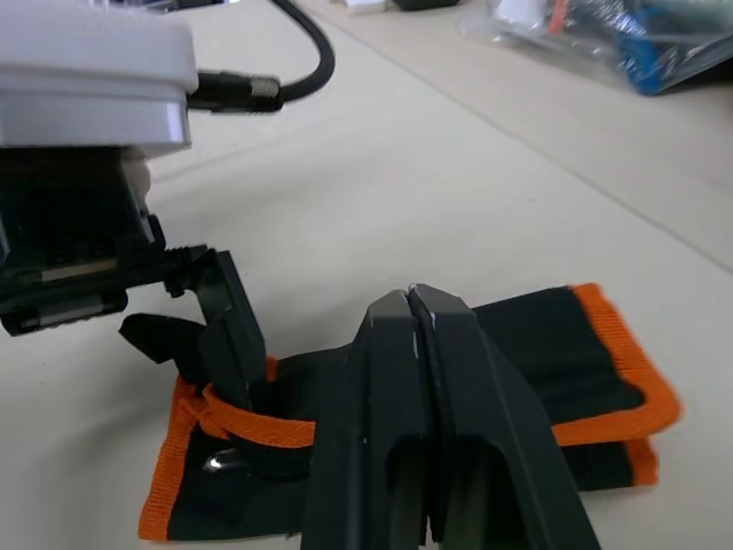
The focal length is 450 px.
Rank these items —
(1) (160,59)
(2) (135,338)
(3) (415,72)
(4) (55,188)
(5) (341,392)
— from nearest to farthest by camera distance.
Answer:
(5) (341,392) < (1) (160,59) < (4) (55,188) < (2) (135,338) < (3) (415,72)

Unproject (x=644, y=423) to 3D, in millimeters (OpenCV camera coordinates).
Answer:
(87, 48, 140)

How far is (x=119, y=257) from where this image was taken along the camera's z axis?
0.418ft

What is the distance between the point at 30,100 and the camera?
8.0 cm

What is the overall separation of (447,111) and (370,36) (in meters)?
0.195

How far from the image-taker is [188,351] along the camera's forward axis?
0.170 meters

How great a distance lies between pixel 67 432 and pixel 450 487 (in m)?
0.173

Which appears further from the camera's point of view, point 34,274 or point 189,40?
point 34,274

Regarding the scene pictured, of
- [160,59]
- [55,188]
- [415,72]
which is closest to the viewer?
[160,59]

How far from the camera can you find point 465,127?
1.056 ft

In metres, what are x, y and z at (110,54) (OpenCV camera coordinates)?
(-0.048, -0.041, 0.083)

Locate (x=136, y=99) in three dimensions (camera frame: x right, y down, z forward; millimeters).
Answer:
(-46, -34, 89)

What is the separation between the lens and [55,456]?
16.6 cm

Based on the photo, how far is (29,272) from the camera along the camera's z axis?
115mm

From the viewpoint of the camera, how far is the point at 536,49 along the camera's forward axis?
397 mm

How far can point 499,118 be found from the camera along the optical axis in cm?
32.8

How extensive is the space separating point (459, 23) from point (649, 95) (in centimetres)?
23.3

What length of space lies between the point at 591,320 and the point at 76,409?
0.208 m

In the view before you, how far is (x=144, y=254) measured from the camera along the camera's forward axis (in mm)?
134

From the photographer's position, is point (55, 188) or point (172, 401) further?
point (172, 401)

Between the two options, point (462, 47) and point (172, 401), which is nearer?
point (172, 401)

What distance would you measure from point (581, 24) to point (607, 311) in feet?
0.961
